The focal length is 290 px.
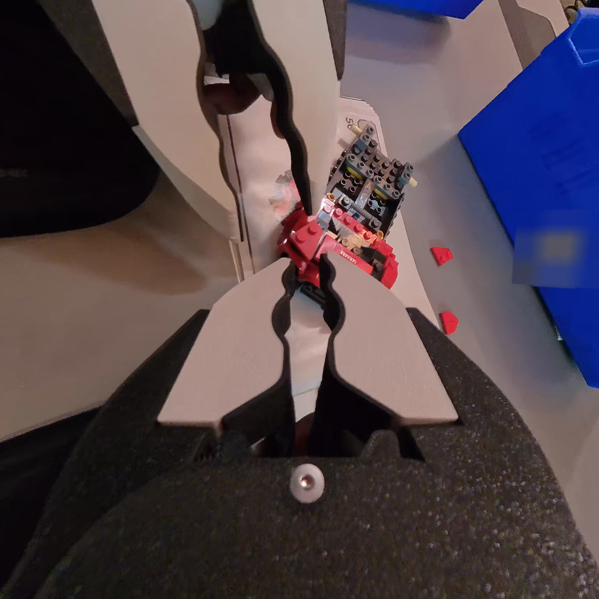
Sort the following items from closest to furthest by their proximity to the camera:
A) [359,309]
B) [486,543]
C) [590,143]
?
[486,543] → [359,309] → [590,143]

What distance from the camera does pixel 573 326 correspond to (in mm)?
249

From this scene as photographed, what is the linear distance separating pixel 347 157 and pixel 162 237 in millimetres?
128

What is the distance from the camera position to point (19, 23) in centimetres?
12.1

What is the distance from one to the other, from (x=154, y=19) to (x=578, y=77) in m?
0.249

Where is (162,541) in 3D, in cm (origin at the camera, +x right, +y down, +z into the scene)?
(-2.0, 3.5, 4.7)

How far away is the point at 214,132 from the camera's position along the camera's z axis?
10.2 cm

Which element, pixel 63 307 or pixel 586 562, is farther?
pixel 63 307

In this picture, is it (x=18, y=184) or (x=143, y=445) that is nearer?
(x=143, y=445)

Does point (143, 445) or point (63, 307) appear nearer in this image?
point (143, 445)

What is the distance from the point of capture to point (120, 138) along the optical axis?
13.5 centimetres

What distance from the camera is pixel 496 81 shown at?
300 millimetres

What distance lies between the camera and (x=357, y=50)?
22.4 centimetres

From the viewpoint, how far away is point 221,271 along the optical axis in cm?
16.0

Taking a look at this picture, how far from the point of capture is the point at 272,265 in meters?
0.116

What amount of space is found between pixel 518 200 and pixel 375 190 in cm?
14.0

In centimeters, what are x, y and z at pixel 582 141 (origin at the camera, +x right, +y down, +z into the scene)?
(19.5, -11.0, 18.6)

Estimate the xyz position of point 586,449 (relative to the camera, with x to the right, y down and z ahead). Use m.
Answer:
(0.259, 0.132, 0.261)

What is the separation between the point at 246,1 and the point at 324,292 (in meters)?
0.107

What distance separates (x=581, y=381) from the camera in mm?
274

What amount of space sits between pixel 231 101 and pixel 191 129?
5.3 centimetres

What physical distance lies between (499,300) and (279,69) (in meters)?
0.246

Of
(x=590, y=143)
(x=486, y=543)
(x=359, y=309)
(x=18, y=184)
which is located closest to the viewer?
(x=486, y=543)
